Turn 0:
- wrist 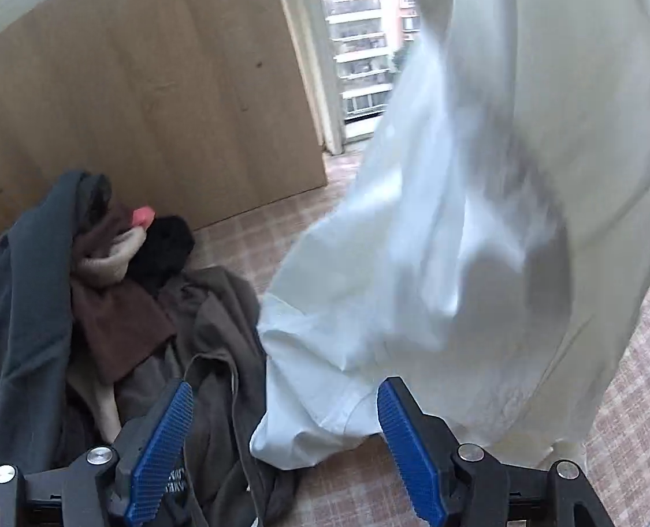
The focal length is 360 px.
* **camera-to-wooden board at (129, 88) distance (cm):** 37.0
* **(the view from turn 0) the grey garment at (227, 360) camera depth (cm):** 32.4
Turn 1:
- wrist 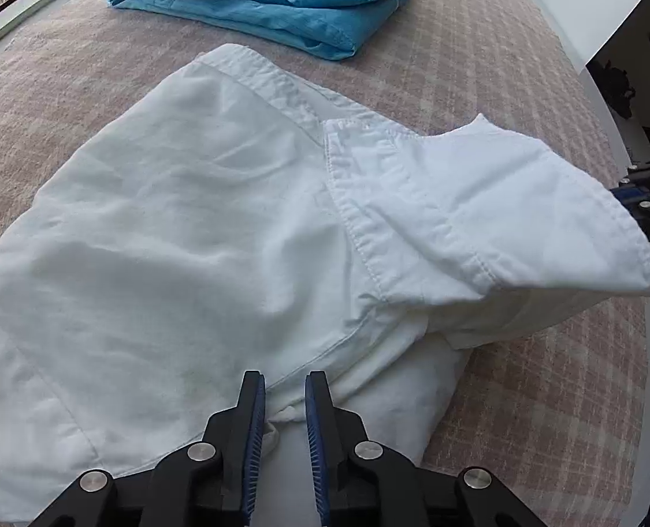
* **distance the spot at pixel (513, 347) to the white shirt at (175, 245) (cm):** 18.9
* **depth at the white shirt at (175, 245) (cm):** 11.8
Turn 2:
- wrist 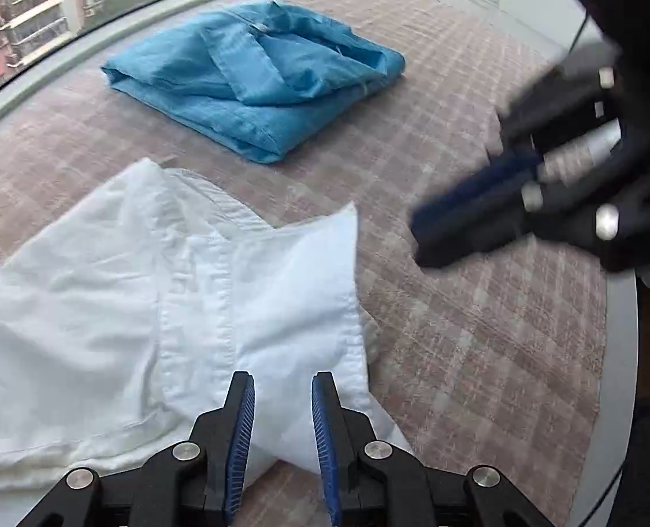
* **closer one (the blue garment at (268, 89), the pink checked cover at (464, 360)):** pink checked cover
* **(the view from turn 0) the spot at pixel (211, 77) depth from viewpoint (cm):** 40.2
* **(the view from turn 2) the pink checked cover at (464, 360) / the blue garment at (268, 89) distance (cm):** 27.3
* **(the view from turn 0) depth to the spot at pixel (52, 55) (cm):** 29.5
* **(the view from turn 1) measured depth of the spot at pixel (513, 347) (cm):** 18.8
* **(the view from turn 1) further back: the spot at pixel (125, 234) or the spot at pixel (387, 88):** spot at pixel (387, 88)
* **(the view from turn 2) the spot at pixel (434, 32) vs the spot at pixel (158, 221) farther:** spot at pixel (434, 32)
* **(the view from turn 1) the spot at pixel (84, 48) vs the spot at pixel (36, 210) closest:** spot at pixel (36, 210)
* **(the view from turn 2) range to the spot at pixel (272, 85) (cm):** 28.7
